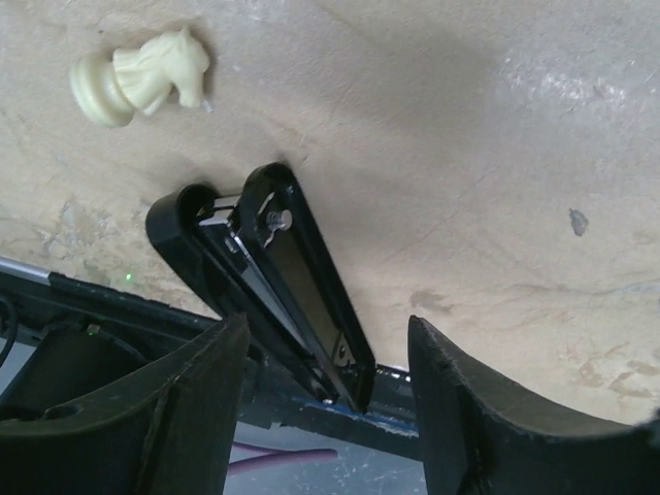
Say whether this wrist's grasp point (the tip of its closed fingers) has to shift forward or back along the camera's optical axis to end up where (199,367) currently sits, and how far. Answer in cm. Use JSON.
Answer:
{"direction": "back", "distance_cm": 4.9}

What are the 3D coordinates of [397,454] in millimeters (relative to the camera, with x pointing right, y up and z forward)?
(53, -163, 344)

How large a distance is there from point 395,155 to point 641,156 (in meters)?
0.08

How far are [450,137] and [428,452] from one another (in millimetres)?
101

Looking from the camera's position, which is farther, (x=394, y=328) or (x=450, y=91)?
(x=394, y=328)

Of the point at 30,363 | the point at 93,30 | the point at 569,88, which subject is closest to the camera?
the point at 569,88

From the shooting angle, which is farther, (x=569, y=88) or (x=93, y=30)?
(x=93, y=30)

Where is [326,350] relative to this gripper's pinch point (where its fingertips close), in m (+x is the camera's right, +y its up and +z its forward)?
(-0.001, -0.024, 0.065)

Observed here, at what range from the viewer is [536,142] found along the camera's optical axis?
146mm

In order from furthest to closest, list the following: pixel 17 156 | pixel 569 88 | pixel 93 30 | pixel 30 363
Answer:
pixel 30 363, pixel 17 156, pixel 93 30, pixel 569 88

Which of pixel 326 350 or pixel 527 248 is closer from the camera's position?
pixel 527 248

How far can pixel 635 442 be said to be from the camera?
0.118ft

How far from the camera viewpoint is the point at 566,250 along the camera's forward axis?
17.7 cm

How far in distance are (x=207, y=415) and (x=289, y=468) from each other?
14.15 inches

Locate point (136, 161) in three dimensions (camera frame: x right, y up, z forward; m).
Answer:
(-0.081, 0.036, 0.191)

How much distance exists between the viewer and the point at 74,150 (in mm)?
194

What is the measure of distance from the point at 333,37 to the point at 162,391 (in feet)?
0.36

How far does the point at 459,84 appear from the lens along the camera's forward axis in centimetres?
13.9

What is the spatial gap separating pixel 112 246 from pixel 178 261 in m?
0.07

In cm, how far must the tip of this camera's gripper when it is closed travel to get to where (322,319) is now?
5.8

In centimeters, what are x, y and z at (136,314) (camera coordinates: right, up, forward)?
(-11.7, -4.1, 27.5)

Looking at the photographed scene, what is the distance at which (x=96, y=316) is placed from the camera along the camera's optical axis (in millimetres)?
270

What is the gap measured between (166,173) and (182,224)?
0.104ft

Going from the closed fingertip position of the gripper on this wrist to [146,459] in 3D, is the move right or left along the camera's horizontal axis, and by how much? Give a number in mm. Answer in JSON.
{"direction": "left", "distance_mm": 30}

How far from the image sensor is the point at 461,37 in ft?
0.42

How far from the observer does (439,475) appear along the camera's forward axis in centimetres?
9.5

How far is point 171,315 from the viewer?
272 mm
